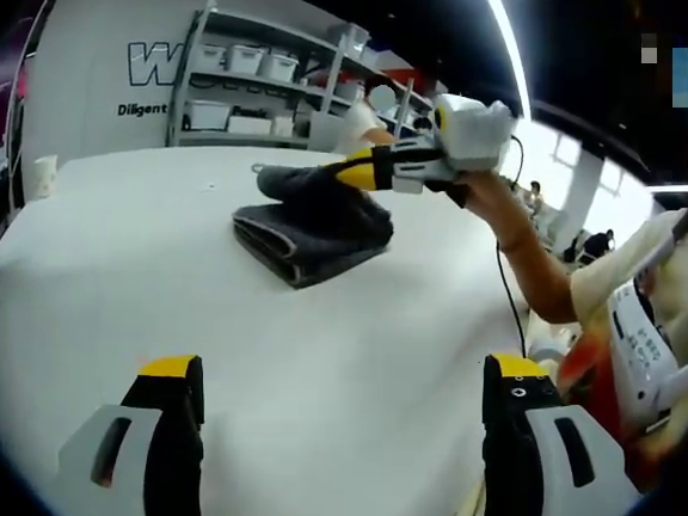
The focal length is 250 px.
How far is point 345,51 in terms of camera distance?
7.230ft

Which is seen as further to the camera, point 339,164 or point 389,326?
point 339,164

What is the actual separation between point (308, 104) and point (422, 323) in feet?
11.006

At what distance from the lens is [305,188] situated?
0.994ft

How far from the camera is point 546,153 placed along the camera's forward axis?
385.1cm

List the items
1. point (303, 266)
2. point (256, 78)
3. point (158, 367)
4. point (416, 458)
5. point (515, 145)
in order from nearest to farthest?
point (158, 367) < point (416, 458) < point (303, 266) < point (256, 78) < point (515, 145)

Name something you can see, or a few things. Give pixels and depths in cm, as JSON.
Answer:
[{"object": "towel", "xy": [309, 227], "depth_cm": 30.5}]

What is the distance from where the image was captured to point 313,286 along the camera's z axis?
0.887 ft

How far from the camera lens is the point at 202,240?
0.950 ft

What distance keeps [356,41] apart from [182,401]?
3.417 m

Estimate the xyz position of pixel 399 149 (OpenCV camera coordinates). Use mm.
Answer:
(67, -130, 281)

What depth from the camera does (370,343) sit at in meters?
0.215

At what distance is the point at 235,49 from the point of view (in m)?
1.409

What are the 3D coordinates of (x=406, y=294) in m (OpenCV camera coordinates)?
(0.076, 0.044, 0.298)

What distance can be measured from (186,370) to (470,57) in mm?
4948

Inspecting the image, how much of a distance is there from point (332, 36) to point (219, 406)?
350.1 cm

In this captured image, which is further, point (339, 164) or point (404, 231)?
point (404, 231)

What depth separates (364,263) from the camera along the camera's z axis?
34.2cm
